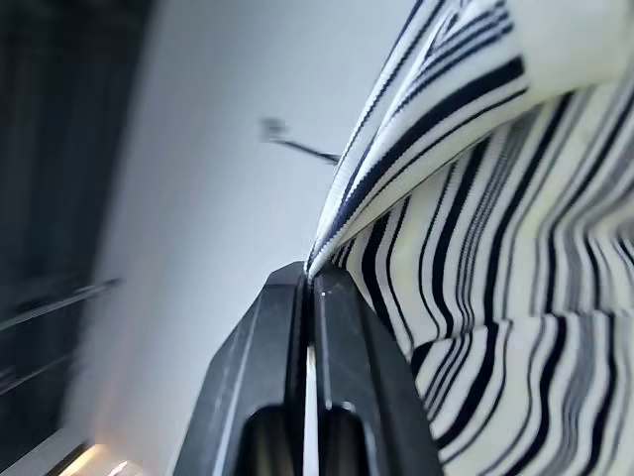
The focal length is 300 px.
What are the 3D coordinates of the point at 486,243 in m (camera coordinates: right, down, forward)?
(0.065, -0.005, 0.117)

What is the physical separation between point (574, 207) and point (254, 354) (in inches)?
5.27

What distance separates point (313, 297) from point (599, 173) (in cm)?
12.0

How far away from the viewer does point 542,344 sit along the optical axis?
13.2 centimetres

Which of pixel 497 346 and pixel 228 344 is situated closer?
pixel 228 344

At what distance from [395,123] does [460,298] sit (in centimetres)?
8.2

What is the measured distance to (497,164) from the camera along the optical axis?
103 millimetres

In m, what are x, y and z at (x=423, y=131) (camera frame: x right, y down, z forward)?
(0.024, -0.029, 0.070)

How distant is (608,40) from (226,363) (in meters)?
0.137

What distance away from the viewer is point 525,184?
0.109 metres

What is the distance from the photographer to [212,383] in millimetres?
58

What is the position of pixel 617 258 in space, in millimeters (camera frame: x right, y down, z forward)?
(131, 1, 130)

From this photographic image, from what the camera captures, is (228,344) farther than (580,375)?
No

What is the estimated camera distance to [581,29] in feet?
0.264

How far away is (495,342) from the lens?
13.0 centimetres

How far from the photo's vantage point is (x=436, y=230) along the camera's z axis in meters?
0.107

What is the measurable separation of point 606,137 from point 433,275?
0.079 meters

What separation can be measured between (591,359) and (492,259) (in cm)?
7.5

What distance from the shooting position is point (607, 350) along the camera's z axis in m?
0.137

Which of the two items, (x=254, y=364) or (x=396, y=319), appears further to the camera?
(x=396, y=319)

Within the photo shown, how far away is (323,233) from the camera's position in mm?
82
